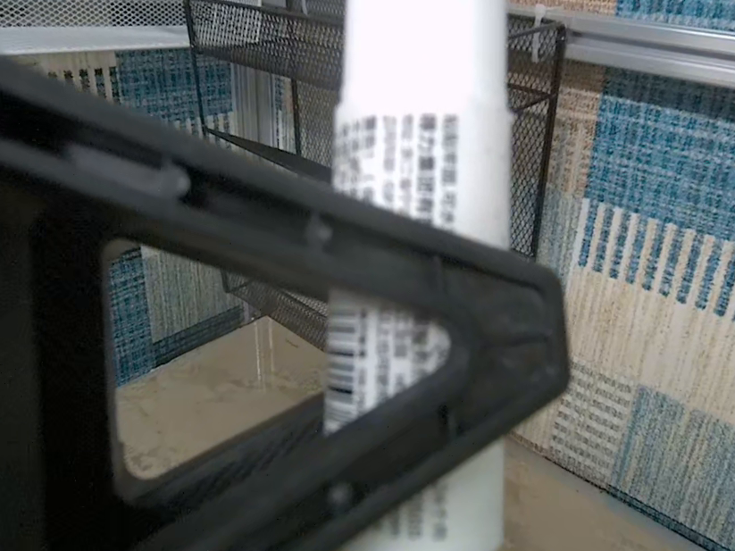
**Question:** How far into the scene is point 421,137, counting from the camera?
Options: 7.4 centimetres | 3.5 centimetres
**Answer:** 7.4 centimetres

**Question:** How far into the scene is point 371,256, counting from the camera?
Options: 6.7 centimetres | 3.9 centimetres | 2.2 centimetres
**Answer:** 6.7 centimetres

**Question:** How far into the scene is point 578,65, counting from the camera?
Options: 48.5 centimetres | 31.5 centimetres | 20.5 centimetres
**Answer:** 48.5 centimetres

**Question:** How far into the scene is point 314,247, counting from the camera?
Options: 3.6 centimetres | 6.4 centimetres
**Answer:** 6.4 centimetres

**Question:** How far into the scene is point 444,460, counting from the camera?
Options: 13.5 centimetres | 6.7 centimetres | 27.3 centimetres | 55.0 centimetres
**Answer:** 6.7 centimetres

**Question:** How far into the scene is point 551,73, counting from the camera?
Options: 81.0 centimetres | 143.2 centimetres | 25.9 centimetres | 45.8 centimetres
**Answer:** 45.8 centimetres

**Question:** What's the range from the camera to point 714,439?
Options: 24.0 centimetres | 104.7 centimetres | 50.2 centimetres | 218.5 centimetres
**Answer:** 50.2 centimetres

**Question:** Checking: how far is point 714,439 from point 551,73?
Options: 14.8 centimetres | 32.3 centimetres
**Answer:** 32.3 centimetres

